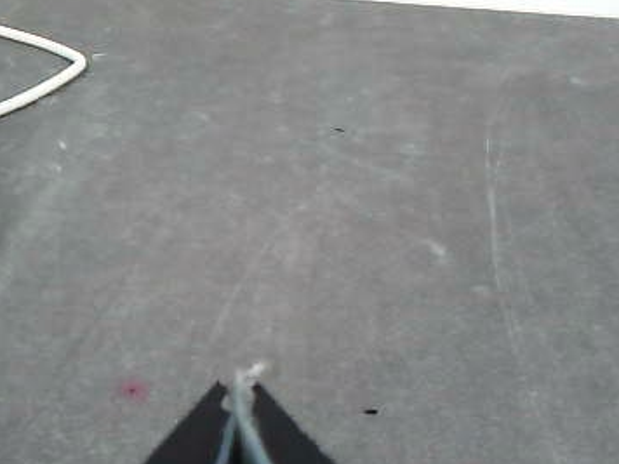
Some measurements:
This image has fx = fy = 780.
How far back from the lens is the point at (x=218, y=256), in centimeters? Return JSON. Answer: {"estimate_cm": 37}
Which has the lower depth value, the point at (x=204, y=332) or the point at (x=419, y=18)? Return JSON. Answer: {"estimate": "point at (x=204, y=332)"}
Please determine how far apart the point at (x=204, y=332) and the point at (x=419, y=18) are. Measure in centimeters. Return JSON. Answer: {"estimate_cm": 48}
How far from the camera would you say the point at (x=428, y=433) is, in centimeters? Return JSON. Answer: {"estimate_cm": 29}
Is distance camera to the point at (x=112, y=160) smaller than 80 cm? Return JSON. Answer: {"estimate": true}
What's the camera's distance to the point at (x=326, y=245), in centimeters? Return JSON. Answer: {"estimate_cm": 38}
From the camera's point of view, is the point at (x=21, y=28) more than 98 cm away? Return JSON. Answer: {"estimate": false}
